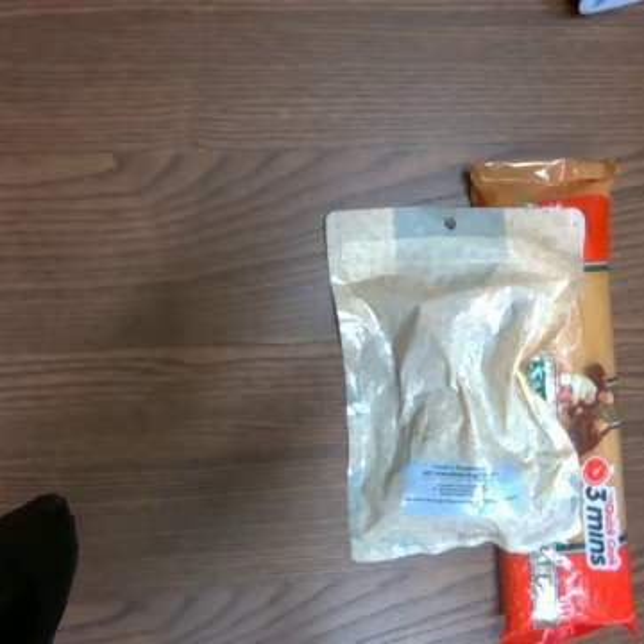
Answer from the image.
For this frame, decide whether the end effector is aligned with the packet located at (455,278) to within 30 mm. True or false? False
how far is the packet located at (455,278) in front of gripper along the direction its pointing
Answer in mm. Roughly 278 mm
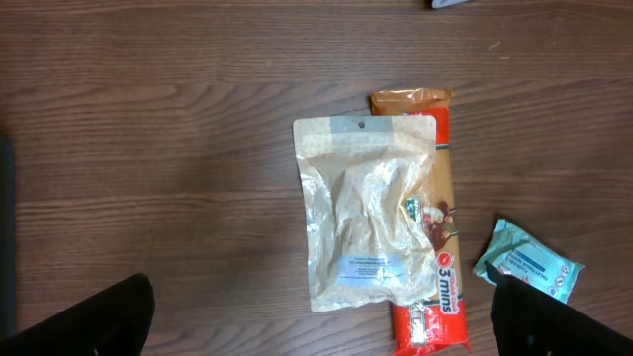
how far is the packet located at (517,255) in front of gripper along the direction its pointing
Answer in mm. Roughly 244 mm
